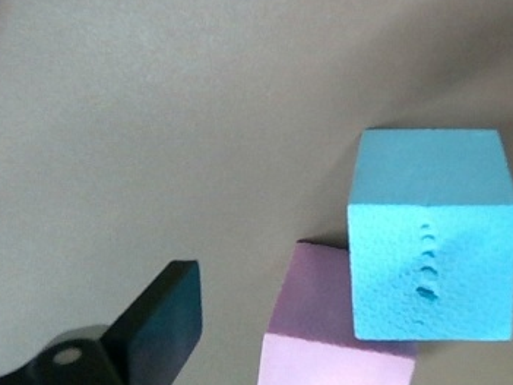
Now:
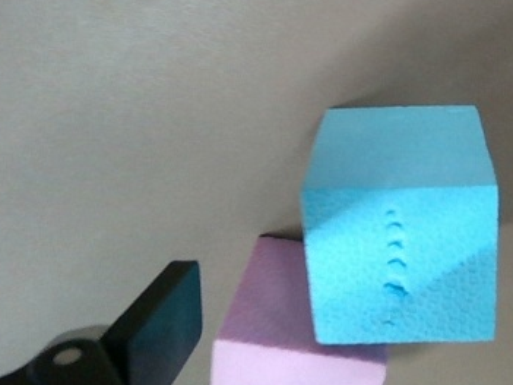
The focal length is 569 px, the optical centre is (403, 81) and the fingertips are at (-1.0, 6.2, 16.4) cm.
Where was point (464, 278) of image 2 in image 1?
[486, 285]
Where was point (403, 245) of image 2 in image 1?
[434, 255]
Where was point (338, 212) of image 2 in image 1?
[379, 225]
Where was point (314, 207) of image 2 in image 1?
[359, 219]
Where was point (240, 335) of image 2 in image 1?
[286, 330]
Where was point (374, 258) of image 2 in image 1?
[409, 265]
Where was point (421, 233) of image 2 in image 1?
[451, 245]
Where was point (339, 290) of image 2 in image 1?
[377, 293]
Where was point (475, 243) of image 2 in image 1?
[498, 255]
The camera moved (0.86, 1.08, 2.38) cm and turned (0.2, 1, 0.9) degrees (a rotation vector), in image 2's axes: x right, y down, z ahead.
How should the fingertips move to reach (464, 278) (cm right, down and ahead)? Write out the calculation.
Same point in image 1: (486, 285)
Lens distortion: small, but there's too little parallax to triangulate reliably
Depth ≈ 17.6 cm
Right of the camera = (x − centre x) × depth ÷ focal length = (464 − 403) × 17.6 ÷ 569 = 1.9 cm
Down from the camera = (y − centre y) × depth ÷ focal length = (278 − 81) × 17.6 ÷ 569 = 6.1 cm
Offset = (right, down, depth) − fingertips = (1.9, 6.1, 17.6) − (-1.0, 6.2, 16.4) = (2.9, -0.1, 1.2) cm
If I closed now, would that point be between the fingertips? maybe
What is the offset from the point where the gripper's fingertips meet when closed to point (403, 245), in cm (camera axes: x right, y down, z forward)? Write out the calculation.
Same point in image 1: (434, 255)
Lens distortion: small
Without the rotation = (434, 255) rotated by (-0.2, -1, -0.9) degrees = (427, 257)
Parallax in x = 427 − 403 = 24 px
Pixels from centre = 427 − 403 = 24 px
Depth = (focal length × move right − pixels from centre × move ahead) ÷ parallax = (569 × 0.86 − 24 × 2.38) ÷ 24 = (489.34 − 57.12) ÷ 24 = 432.22 ÷ 24 = 18.0 cm
Right of the camera = (x − centre x) × depth ÷ focal length = (403 − 403) × 18.0 ÷ 569 = 0.0 cm
Down from the camera = (y − centre y) × depth ÷ focal length = (245 − 81) × 18.0 ÷ 569 = 5.2 cm
Offset = (right, down, depth) − fingertips = (0.0, 5.2, 18.0) − (-1.0, 6.2, 16.4) = (1.0, -1.0, 1.6) cm
If I closed now, would that point be between the fingertips? no
